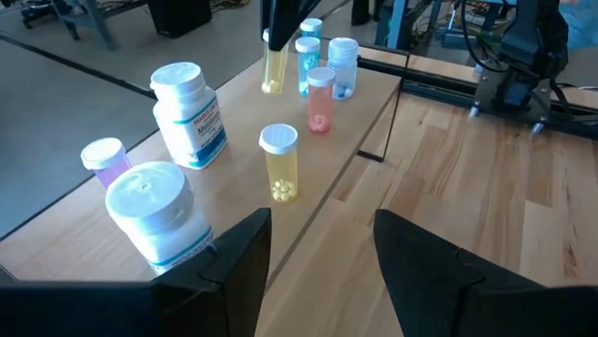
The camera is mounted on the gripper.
The length of the white bottle seen at [185, 108] is about 0.090 m.
The physical width of the yellow bottle seen at [278, 134] comes out to 0.022 m.
In the depth comparison of the pink bottle seen at [320, 75] and the white bottle seen at [185, 108], the closer one is the white bottle.
Measured along its longest side, the pink bottle seen at [320, 75] is about 0.064 m.
The pink bottle seen at [320, 75] measures 0.022 m across.
